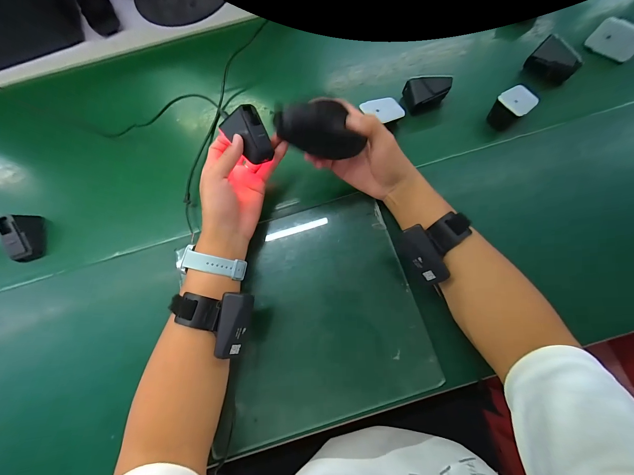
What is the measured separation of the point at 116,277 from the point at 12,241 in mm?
152

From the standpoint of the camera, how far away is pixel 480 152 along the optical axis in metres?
0.426

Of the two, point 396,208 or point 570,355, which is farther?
point 396,208

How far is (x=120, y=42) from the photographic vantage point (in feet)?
1.702

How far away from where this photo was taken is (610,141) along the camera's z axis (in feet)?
1.515

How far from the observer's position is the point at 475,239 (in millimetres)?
314

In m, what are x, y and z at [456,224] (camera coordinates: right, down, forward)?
(0.163, -0.015, 0.319)

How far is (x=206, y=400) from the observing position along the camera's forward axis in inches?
11.88

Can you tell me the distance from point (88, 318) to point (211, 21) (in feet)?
1.809

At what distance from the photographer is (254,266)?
386mm

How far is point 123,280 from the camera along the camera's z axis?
409 millimetres

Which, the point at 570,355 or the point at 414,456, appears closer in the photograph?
the point at 570,355

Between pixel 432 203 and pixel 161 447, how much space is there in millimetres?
389

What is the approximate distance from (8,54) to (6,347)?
575 millimetres

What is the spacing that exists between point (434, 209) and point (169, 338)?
33.9cm

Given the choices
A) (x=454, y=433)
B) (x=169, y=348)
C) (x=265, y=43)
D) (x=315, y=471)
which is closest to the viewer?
(x=169, y=348)

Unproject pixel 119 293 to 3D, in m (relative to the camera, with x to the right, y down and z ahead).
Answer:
(-0.294, 0.084, 0.406)

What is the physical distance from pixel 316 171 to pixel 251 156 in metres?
0.143

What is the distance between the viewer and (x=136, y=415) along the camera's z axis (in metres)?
0.281

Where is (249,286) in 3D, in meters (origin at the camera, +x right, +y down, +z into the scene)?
(-0.094, 0.069, 0.381)

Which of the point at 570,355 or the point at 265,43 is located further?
the point at 265,43

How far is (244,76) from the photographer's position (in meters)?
0.477

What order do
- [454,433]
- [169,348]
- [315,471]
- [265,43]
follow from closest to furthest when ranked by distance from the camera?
[169,348] < [315,471] < [454,433] < [265,43]
